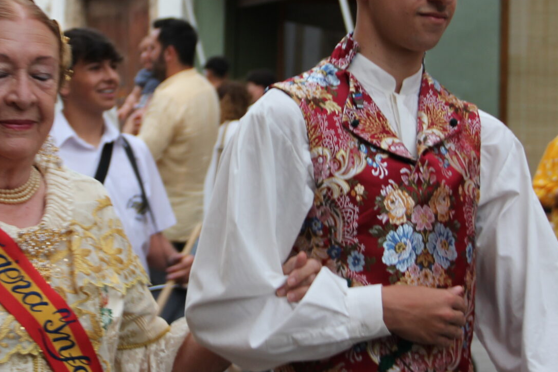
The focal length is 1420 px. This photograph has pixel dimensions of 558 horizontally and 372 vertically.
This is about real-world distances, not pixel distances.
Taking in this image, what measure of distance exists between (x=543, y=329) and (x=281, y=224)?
1.94ft

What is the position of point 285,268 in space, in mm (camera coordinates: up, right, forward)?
(-157, 12, 2721)

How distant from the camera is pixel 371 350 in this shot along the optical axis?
2.76 metres

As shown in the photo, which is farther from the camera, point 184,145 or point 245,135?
point 184,145

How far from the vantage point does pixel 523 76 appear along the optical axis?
13.4 metres

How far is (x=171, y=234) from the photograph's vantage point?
26.5 ft

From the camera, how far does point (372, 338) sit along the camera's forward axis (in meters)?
2.69

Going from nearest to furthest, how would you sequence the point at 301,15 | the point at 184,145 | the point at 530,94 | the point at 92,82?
the point at 92,82 < the point at 184,145 < the point at 530,94 < the point at 301,15

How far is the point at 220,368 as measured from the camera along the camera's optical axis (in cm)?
311

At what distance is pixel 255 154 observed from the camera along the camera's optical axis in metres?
2.79

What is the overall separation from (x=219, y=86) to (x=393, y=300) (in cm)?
713

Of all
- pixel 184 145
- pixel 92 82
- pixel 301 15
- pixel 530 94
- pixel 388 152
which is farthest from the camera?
pixel 301 15

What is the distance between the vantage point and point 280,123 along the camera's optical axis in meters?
2.79

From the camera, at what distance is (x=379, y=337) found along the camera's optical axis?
2.72m

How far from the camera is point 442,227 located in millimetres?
2817

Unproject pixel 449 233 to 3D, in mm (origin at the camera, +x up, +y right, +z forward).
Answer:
(-93, 336, 2830)

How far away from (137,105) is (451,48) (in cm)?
421

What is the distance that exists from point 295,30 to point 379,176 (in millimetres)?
13466

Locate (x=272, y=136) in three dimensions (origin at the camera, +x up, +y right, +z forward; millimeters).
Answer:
(98, -13, 2779)

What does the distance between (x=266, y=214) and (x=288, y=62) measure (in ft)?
44.6

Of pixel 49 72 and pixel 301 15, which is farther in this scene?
pixel 301 15

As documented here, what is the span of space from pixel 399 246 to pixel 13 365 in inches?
31.2
